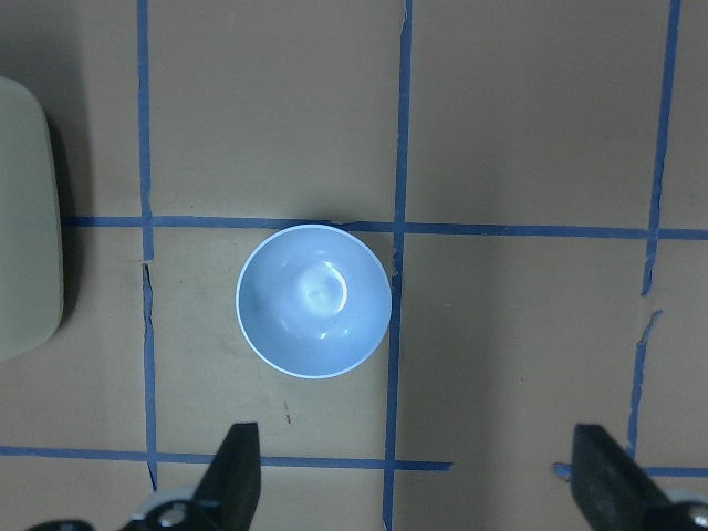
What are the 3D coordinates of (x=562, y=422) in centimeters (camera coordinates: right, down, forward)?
(20.5, 15.4, 51.2)

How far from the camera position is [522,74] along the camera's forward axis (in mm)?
470

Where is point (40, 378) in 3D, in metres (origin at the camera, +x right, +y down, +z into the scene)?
(-0.322, 0.113, 0.520)

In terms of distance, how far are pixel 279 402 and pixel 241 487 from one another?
15.84 inches

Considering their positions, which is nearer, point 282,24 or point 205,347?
point 282,24

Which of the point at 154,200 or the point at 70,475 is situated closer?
the point at 154,200

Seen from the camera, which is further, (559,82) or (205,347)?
(205,347)

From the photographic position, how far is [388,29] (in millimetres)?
468

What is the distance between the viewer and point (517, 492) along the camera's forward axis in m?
0.523

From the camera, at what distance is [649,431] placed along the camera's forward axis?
511 millimetres

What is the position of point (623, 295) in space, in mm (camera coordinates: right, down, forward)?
(256, 27, 493)

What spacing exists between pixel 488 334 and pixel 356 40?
305mm

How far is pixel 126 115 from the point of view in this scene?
48.3cm

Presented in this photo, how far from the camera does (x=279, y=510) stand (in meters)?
0.533

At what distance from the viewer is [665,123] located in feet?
1.548

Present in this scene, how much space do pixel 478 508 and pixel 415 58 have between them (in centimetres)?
44.9

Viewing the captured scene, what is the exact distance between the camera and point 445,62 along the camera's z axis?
1.544 feet

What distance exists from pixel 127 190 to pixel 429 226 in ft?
0.957

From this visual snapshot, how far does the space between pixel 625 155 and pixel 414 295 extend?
23.6 cm

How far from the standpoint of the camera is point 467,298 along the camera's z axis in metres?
0.499

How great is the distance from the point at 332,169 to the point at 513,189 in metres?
0.172
